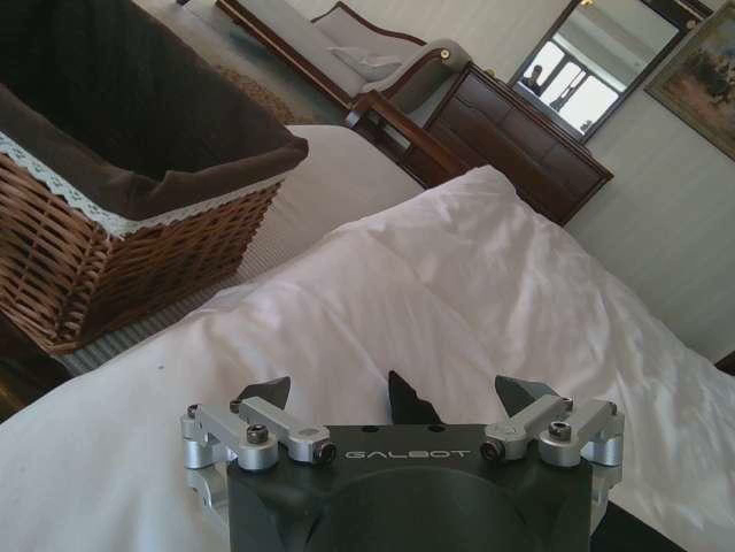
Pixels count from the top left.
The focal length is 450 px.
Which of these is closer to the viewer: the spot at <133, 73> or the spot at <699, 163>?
the spot at <133, 73>
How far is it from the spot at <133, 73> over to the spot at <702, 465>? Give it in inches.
39.3 inches
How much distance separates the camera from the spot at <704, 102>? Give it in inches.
113.2 inches
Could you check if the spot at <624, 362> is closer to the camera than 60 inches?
yes
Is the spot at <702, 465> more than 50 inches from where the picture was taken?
no
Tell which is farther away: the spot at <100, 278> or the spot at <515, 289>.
the spot at <515, 289>
